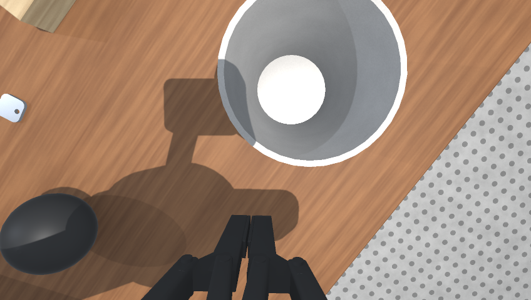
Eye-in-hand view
Input: need to line up on the cup seen at column 312, row 77, how much each way
In centimetres, please.
Output: Right 4.5 cm / up 9.2 cm
Input: Which way is point column 22, row 184 from the hand, and how far along each of the hand's axes in centimetres?
Output: Left 20.1 cm / up 0.2 cm / forward 7.3 cm
Input: How far is it, along the gripper's heading, from the fingertips to the key seen at column 12, row 107 in centimetres?
Output: 7.0 cm
Input: the move, not forward, that aims the claw at the key seen at column 12, row 107 in centimetres?
Output: Left 20.0 cm / up 6.8 cm
Input: Is the ball seen at column 48, row 234 left or right of the gripper, and by how much in centimetres?
Output: Left 14.0 cm
Input: How far forward must the end effector still travel before its fingertips come level with the ball seen at column 48, row 234 in centimetres?
Output: 2.0 cm
